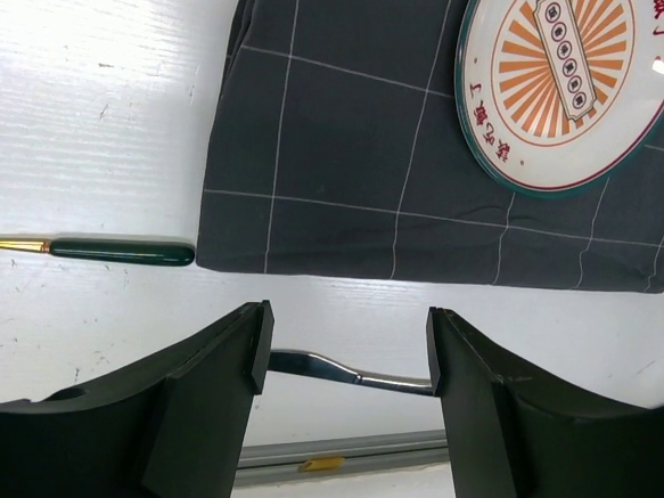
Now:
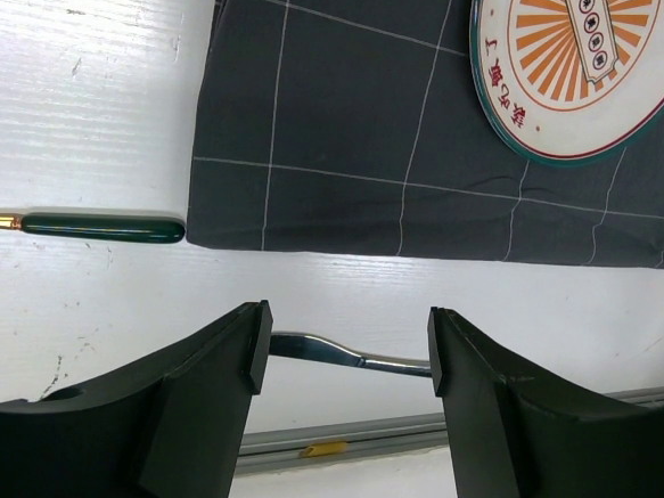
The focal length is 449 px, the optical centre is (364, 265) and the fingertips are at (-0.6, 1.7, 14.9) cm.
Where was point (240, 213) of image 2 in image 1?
[246, 239]
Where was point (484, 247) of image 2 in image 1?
[474, 272]
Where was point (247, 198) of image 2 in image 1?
[252, 226]
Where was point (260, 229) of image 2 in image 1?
[263, 254]
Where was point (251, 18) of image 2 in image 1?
[258, 68]
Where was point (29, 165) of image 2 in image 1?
[59, 196]
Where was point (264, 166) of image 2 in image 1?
[268, 197]
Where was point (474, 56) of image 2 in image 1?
[459, 98]
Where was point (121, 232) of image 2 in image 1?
[137, 255]
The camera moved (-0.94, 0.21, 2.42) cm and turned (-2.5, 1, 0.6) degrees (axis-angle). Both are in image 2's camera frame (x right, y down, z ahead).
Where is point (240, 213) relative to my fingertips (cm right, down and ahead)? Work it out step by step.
In image 1: (246, 239)
Lens distortion: small
Without the rotation = (246, 239) rotated by (2.5, -1, -0.6) degrees = (237, 220)
Parallax in y = 220 - 213 = 7 px, too small to triangulate
Depth ≈ 27.5 cm
Right of the camera = (x - centre x) × depth / focal length = (240 - 364) × 27.5 / 449 = -7.6 cm
Down from the camera = (y - centre y) × depth / focal length = (213 - 265) × 27.5 / 449 = -3.2 cm
From the fingertips = (right, down, depth) - fingertips = (-7.6, -3.2, 27.5) - (-0.6, 1.7, 14.9) = (-7.0, -4.9, 12.6) cm
Would the fingertips close on that exact spot? no
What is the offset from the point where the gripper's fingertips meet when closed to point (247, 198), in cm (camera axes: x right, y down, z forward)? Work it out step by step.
In image 1: (252, 226)
Lens distortion: small
Without the rotation = (252, 226) rotated by (2.5, -1, -0.6) degrees = (243, 207)
Parallax in y = 207 - 198 = 9 px, too small to triangulate
Depth ≈ 27.4 cm
Right of the camera = (x - centre x) × depth / focal length = (247 - 364) × 27.4 / 449 = -7.1 cm
Down from the camera = (y - centre y) × depth / focal length = (198 - 265) × 27.4 / 449 = -4.1 cm
From the fingertips = (right, down, depth) - fingertips = (-7.1, -4.1, 27.4) - (-0.6, 1.7, 14.9) = (-6.5, -5.8, 12.5) cm
Would the fingertips close on that exact spot? no
